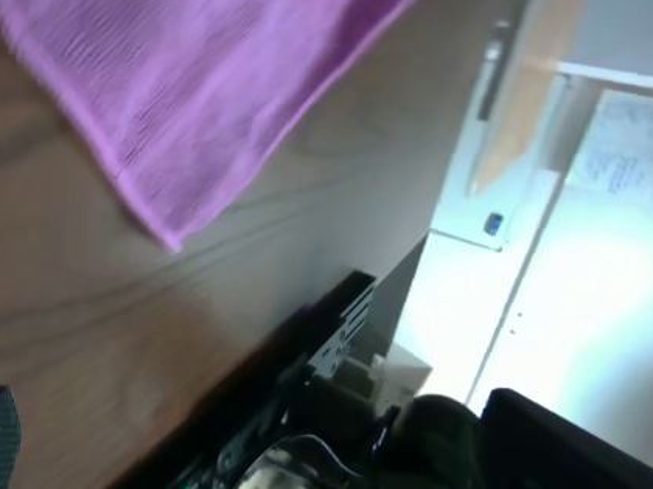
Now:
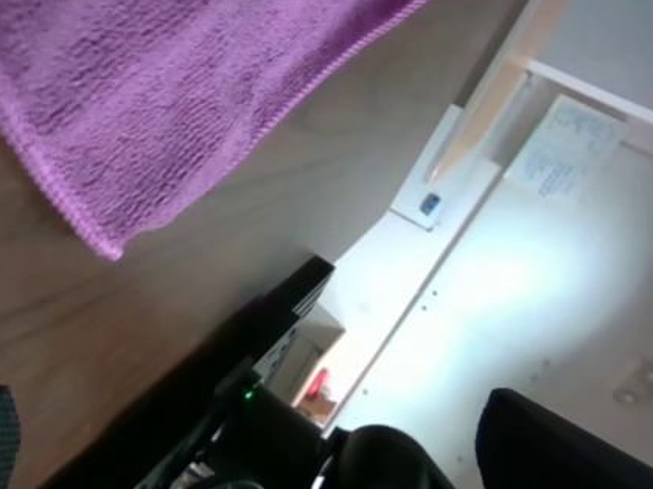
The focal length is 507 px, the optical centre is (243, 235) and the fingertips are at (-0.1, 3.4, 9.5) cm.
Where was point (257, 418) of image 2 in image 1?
[318, 403]
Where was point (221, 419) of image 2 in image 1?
[286, 404]
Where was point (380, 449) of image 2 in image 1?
[430, 408]
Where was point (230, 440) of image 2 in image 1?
[297, 421]
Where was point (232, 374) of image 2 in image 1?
[291, 367]
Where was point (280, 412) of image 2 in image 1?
[338, 395]
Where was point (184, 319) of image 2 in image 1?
[240, 316]
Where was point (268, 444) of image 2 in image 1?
[330, 423]
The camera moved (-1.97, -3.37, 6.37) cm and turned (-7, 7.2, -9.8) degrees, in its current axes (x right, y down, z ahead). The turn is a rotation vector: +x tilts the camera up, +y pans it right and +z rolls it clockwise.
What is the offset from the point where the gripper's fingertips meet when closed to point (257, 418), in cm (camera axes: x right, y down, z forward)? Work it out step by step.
In image 1: (318, 403)
Lens distortion: small
Corrected for the turn = (318, 403) rotated by (7, -7.2, 9.8) degrees = (229, 340)
Shift in y = 340 - 418 = -78 px
Pixels from centre = 340 - 235 = 105 px
Depth = (focal length * move down - pixels from centre * move ahead) / shift = (507 * (-3.37) - 105 * 6.37) / (-78) = (-1708.59 - 668.85) / (-78) = -2377.44 / (-78) = 30.5 cm
Right of the camera = (x - centre x) * depth / focal length = (257 - 243) * 30.5 / 507 = 0.8 cm
Down from the camera = (y - centre y) * depth / focal length = (418 - 235) * 30.5 / 507 = 11.0 cm
From the fingertips = (right, down, depth) - fingertips = (0.8, 11.0, 30.5) - (-0.1, 3.4, 9.5) = (0.9, 7.6, 21.0) cm
Would closing now pinch that exact spot? no
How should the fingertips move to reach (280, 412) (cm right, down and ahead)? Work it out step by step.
In image 1: (338, 395)
Lens distortion: small
Corrected for the turn = (338, 395) rotated by (7, -7.2, 9.8) degrees = (249, 336)
Shift in y = 336 - 412 = -76 px
Pixels from centre = 336 - 235 = 101 px
Depth = (focal length * move down - pixels from centre * move ahead) / shift = (507 * (-3.37) - 101 * 6.37) / (-76) = (-1708.59 - 643.37) / (-76) = -2351.96 / (-76) = 30.9 cm
Right of the camera = (x - centre x) * depth / focal length = (280 - 243) * 30.9 / 507 = 2.3 cm
Down from the camera = (y - centre y) * depth / focal length = (412 - 235) * 30.9 / 507 = 10.8 cm
From the fingertips = (right, down, depth) - fingertips = (2.3, 10.8, 30.9) - (-0.1, 3.4, 9.5) = (2.4, 7.4, 21.4) cm
Would closing now pinch that exact spot? no
